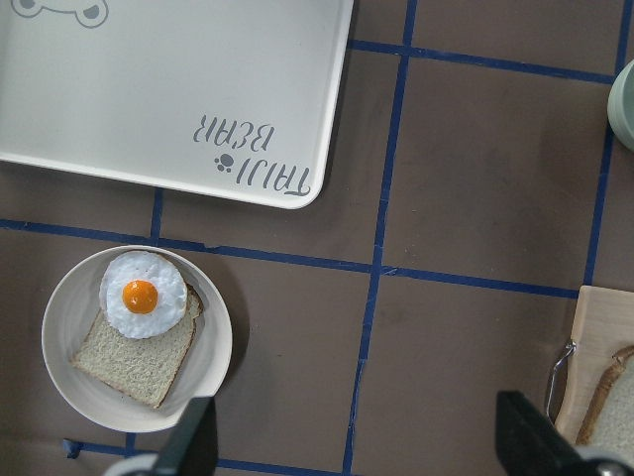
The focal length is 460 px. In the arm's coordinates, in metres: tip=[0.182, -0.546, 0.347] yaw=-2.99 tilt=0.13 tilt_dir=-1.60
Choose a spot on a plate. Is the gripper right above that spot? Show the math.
Plate: pixel (73, 302)
Spot straight below the gripper: (324, 295)
Gap right in the picture ≈ -0.268 m
Gap up in the picture ≈ -0.001 m
Picture right, in the arm's axes = (cos(yaw), sin(yaw)) = (cos(-2.99), sin(-2.99)) = (-0.989, -0.151)
Picture up, in the arm's axes = (-sin(yaw), cos(yaw)) = (0.151, -0.989)
Move = gap right × picture right + gap up × picture up = -0.268 × (-0.989, -0.151) + (-0.001) × (0.151, -0.989) = (0.265, 0.041) m
Target = tip + move = (0.182, -0.546) + (0.265, 0.041) = (0.447, -0.505) m
Distance to move = √(0.265² + 0.041²) = 0.268 m
Lined up (within 0.02 m)? 0.268 ≥ 0.02, so no
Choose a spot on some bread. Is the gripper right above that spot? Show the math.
Bread: pixel (140, 367)
Spot straight below the gripper: (324, 295)
Gap right in the picture ≈ -0.197 m
Gap up in the picture ≈ -0.071 m
Picture right, in the arm's axes = (cos(yaw), sin(yaw)) = (cos(-2.99), sin(-2.99)) = (-0.989, -0.151)
Picture up, in the arm's axes = (-sin(yaw), cos(yaw)) = (0.151, -0.989)
Move = gap right × picture right + gap up × picture up = -0.197 × (-0.989, -0.151) + (-0.071) × (0.151, -0.989) = (0.184, 0.100) m
Target = tip + move = (0.182, -0.546) + (0.184, 0.100) = (0.366, -0.446) m
Distance to move = √(0.184² + 0.100²) = 0.209 m
Lined up (within 0.02 m)? 0.209 ≥ 0.02, so no
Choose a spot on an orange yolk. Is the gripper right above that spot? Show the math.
Orange yolk: pixel (140, 293)
Spot straight below the gripper: (324, 295)
Gap right in the picture ≈ -0.188 m
Gap up in the picture ≈ 0.010 m
Picture right, in the arm's axes = (cos(yaw), sin(yaw)) = (cos(-2.99), sin(-2.99)) = (-0.989, -0.151)
Picture up, in the arm's axes = (-sin(yaw), cos(yaw)) = (0.151, -0.989)
Move = gap right × picture right + gap up × picture up = -0.188 × (-0.989, -0.151) + 0.010 × (0.151, -0.989) = (0.187, 0.018) m
Target = tip + move = (0.182, -0.546) + (0.187, 0.018) = (0.369, -0.528) m
Distance to move = √(0.187² + 0.018²) = 0.188 m
Lined up (within 0.02 m)? 0.188 ≥ 0.02, so no
